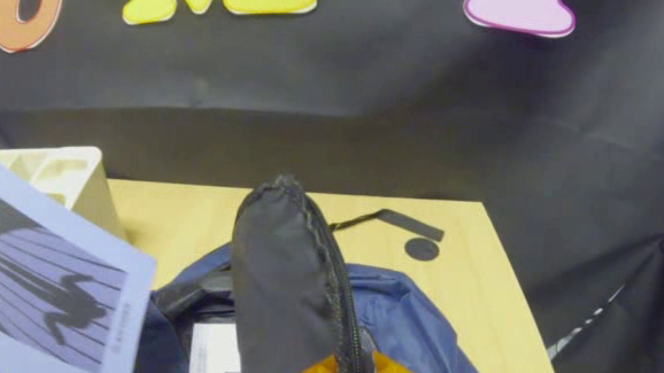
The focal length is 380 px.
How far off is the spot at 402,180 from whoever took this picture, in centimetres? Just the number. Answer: 67.0
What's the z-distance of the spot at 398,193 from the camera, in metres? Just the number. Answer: 0.689
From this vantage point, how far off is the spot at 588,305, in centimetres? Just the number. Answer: 69.8
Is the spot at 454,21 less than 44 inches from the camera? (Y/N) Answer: Y
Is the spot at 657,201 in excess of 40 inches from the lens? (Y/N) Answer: N
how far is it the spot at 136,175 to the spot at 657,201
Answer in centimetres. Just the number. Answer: 110.4
